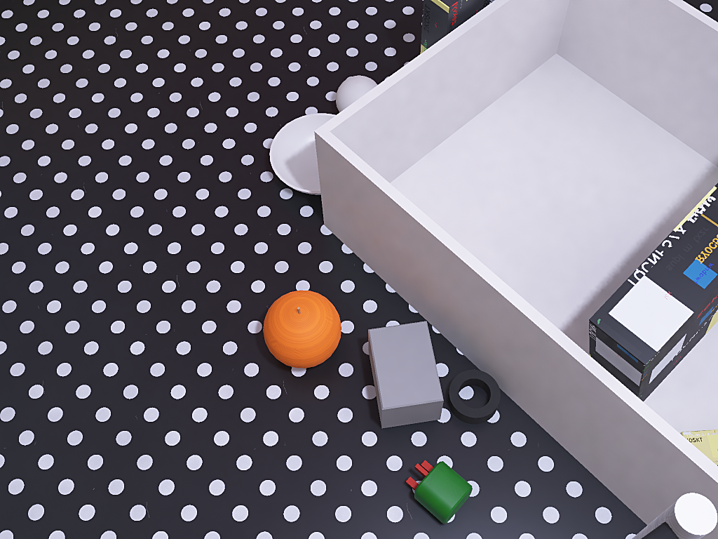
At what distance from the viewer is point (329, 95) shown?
3.514ft

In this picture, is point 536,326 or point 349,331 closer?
point 536,326

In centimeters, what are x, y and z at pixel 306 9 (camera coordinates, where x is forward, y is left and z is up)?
(114.7, 7.0, 35.0)

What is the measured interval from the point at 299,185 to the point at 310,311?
20.6 centimetres

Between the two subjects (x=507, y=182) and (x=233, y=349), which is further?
(x=507, y=182)

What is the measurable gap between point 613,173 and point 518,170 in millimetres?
111

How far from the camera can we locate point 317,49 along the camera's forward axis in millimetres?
1110

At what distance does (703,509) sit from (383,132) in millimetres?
542

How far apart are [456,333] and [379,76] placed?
38.4cm

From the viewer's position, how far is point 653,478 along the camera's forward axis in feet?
2.398

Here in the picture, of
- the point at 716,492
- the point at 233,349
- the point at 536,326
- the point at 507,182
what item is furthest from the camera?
the point at 507,182

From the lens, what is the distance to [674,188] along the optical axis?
0.987 m

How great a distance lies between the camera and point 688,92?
0.964m

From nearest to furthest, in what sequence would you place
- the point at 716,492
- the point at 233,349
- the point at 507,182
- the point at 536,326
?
the point at 716,492 → the point at 536,326 → the point at 233,349 → the point at 507,182

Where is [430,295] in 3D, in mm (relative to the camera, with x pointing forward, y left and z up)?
(861, -73, -27)

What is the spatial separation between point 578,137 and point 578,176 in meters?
0.059

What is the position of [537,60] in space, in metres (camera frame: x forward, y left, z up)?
(1.067, -0.224, 0.262)

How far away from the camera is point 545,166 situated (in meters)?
1.006

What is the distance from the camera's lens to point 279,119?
1.054m

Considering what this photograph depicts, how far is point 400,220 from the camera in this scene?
0.802m

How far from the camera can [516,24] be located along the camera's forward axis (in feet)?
3.146

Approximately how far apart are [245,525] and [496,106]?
579mm
